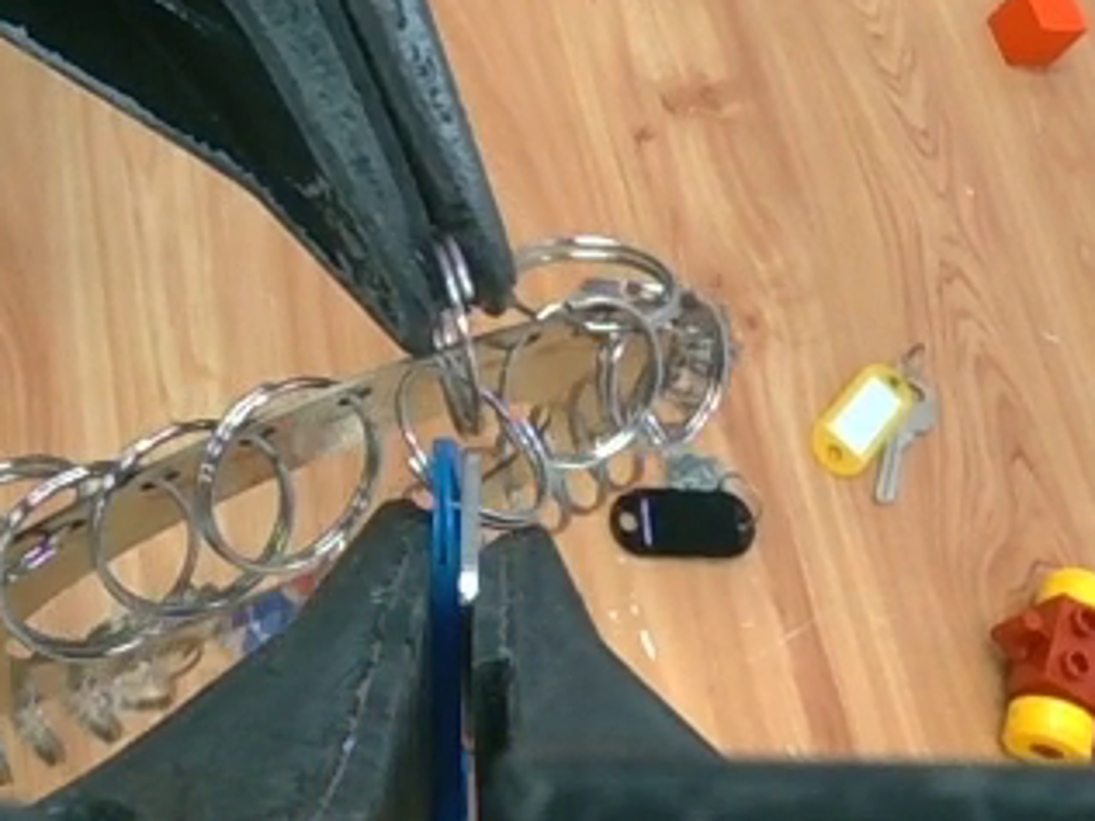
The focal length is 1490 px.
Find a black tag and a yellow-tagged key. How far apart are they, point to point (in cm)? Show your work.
Black tag: pixel (663, 517), depth ≈ 45.8 cm
Yellow-tagged key: pixel (868, 407), depth ≈ 50.3 cm
Offset in the image plane ≈ 8.0 cm
Depth offset = 50.3 - 45.8 = 4.5 cm
Straight-line distance = √(offset in the image plane² + depth offset²) = √(8.0² + 4.5²) = 9.2 cm
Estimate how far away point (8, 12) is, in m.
0.173
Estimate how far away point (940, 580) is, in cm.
49.1
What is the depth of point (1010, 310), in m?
0.555
